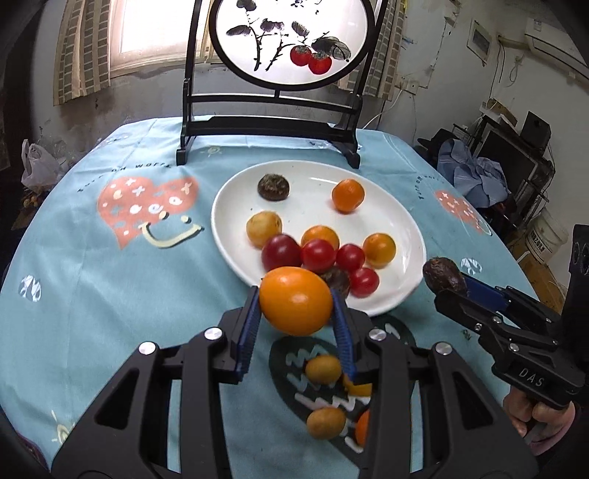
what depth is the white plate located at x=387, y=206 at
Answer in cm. 31.6
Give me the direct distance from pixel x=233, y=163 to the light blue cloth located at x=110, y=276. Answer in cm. 25.9
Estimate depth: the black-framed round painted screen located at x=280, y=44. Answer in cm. 30.6
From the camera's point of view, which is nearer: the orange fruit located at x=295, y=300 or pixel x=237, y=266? orange fruit located at x=295, y=300
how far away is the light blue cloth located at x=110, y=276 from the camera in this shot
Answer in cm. 17.1
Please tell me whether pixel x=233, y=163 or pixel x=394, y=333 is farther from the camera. pixel x=233, y=163
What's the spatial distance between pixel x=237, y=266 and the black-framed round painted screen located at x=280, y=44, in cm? 39.3
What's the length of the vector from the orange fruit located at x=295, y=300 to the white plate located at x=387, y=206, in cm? 26.5
